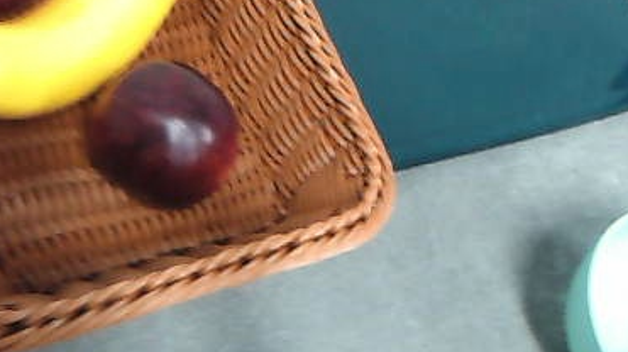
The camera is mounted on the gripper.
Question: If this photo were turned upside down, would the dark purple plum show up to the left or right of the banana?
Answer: Left

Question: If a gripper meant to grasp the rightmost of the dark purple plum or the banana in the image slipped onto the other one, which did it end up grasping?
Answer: The banana

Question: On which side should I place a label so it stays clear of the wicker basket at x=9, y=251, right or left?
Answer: Right

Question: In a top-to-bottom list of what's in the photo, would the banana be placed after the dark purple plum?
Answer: No

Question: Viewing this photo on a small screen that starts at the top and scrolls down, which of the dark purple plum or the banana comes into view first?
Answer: The banana

